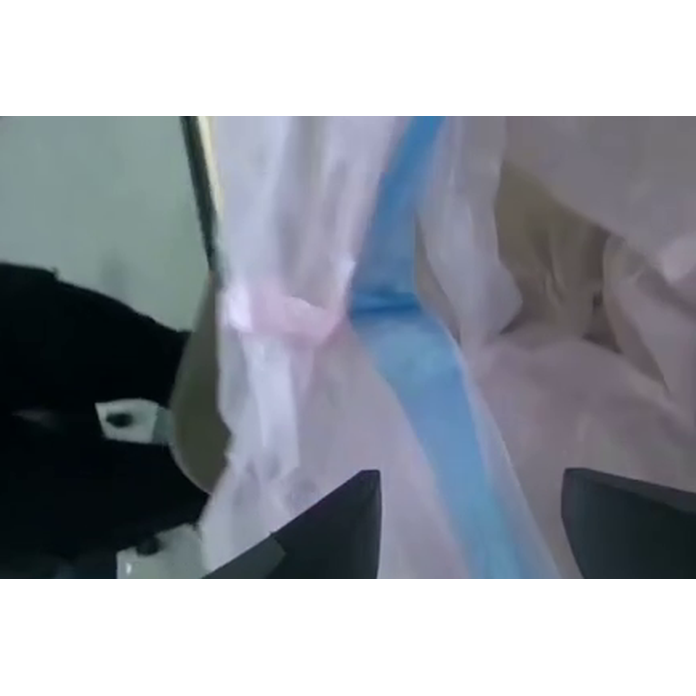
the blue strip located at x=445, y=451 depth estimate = 136 mm.
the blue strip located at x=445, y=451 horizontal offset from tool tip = 5 mm left.
